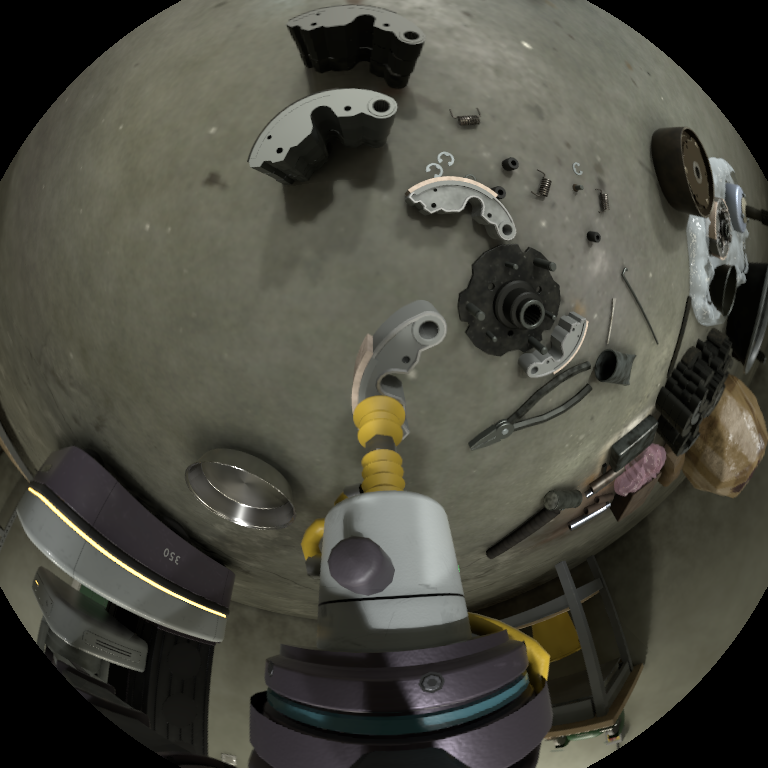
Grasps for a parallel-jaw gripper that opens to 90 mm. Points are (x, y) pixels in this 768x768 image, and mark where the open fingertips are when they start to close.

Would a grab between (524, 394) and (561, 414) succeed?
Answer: Yes

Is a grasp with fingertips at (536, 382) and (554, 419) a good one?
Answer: Yes

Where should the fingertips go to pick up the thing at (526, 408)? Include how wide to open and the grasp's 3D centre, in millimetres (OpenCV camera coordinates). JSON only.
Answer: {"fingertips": [[532, 378], [543, 426]], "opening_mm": 82, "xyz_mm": [171, 23, 254]}

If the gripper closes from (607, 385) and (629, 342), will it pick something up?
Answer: Yes

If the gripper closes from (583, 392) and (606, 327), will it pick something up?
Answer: No

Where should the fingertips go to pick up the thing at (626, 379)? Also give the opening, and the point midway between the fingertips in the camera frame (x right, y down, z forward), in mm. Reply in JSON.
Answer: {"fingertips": [[608, 385], [628, 343]], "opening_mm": 58, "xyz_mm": [283, -23, 225]}

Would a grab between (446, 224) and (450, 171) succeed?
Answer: Yes

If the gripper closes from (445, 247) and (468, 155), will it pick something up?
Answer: Yes

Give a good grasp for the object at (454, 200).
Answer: [[453, 230], [469, 170]]

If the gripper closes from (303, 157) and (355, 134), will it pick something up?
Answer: No

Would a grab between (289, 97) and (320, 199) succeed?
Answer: Yes

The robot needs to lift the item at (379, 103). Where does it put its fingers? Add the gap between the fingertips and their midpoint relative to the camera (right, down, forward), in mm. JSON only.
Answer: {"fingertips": [[313, 88], [336, 186]], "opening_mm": 76, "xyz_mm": [-35, -146, 100]}

